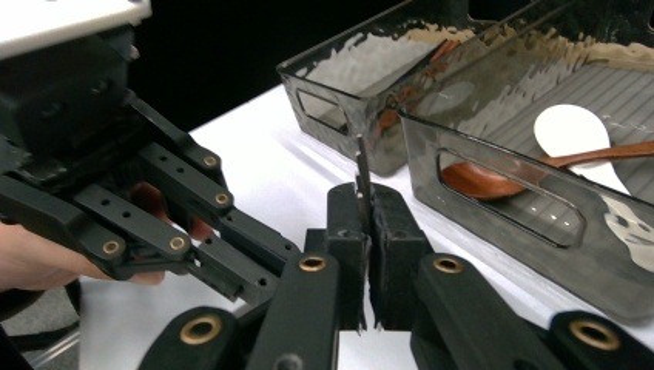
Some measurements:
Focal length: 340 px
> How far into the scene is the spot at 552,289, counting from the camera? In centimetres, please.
I'd estimate 18.1 cm.
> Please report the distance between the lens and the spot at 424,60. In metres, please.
Depth: 0.432 m.
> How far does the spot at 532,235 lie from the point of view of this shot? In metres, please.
Depth: 0.176 m.
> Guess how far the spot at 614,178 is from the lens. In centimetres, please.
Close to 20.4 cm.
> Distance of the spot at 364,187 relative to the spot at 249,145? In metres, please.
approx 0.330 m
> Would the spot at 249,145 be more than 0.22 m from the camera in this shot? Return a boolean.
true
